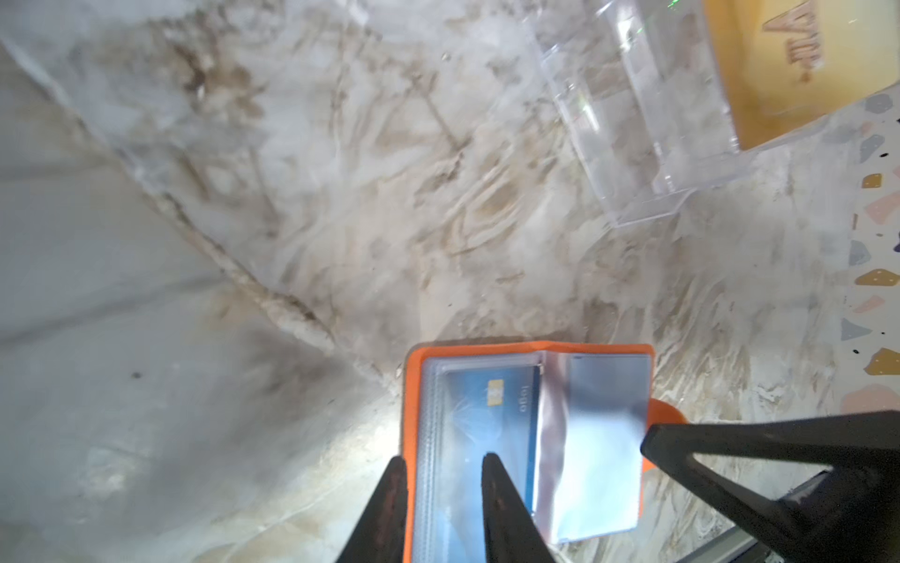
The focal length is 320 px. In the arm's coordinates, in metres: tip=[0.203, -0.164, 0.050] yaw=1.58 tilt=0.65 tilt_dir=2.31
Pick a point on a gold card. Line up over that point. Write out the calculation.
Gold card: at (804, 55)
Going straight down, the gripper lands at: (389, 421)
Gap right in the image ≈ 0.168 m
Gap up in the image ≈ 0.149 m
Image right, in the arm's axes = (cos(yaw), sin(yaw)) = (cos(1.58), sin(1.58)) = (-0.009, 1.000)
Image up, in the arm's axes = (-sin(yaw), cos(yaw)) = (-1.000, -0.009)
Move = gap right × image right + gap up × image up = 0.168 × (-0.009, 1.000) + 0.149 × (-1.000, -0.009) = (-0.151, 0.167) m
Target = tip + move = (0.203, -0.164) + (-0.151, 0.167) = (0.052, 0.003) m
Distance to move = √((-0.151)² + 0.167²) = 0.225 m
Lined up before the move (within 0.02 m)? 0.225 ≥ 0.02, so no
